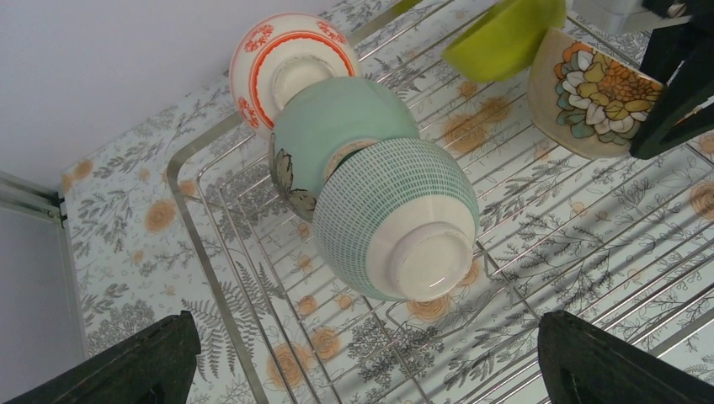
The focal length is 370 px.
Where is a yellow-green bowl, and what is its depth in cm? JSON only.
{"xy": [492, 52], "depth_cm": 27.7}
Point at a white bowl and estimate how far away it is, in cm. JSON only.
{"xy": [293, 50], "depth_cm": 26.5}
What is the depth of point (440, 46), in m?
0.428
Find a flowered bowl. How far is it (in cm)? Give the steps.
Position in the image: (594, 97)
Endpoints: (530, 72), (637, 128)
Size in the image = sqrt((637 - 530)^2 + (128 - 72)^2) = 121 px
True size ≈ 7.9 cm
Depth = focal length * true size / size in the image = 370 * 7.9 / 121 = 24.2 cm
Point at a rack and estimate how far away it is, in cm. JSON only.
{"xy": [599, 278], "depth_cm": 30.8}
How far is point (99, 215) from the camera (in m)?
0.459
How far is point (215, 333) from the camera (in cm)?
37.0
